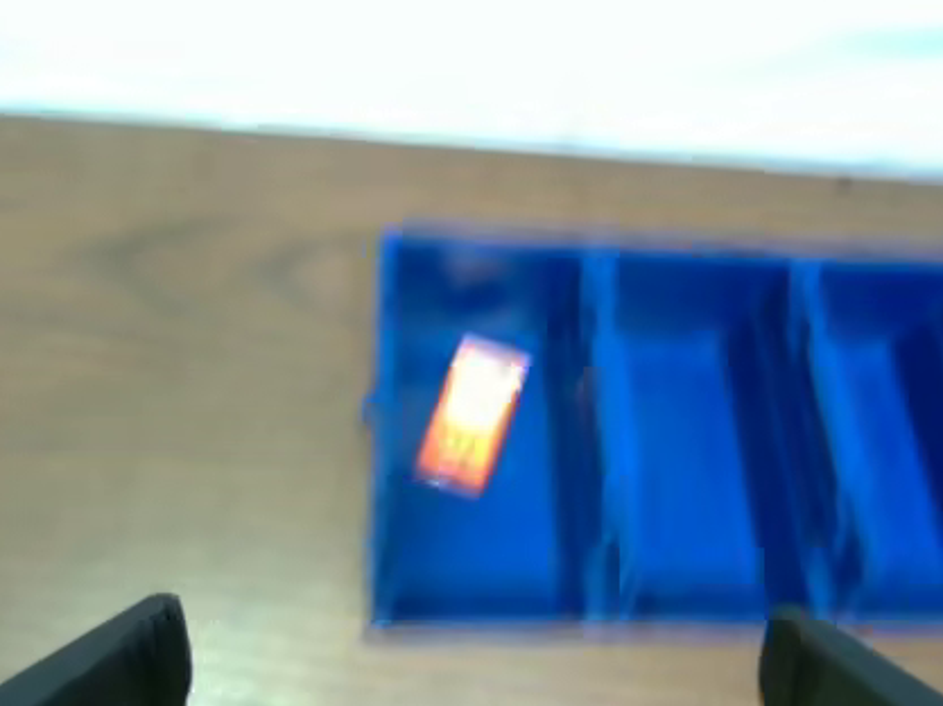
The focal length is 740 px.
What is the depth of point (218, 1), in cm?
36.4
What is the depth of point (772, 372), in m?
0.354
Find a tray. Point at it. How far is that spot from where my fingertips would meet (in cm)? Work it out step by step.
Where the fingertips would meet: pixel (460, 649), depth ≈ 9.6 cm
Tray: pixel (724, 598), depth ≈ 34.5 cm
Ahead = object depth - fingertip depth = 34.5 - 9.6 = 24.9 cm
Right of the fingertips ≈ 12.5 cm
Down from the fingertips ≈ 6.9 cm
Distance = √(ahead² + right² + down²) = √(24.9² + 12.5² + 6.9²) = 28.7 cm
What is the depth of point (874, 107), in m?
0.416
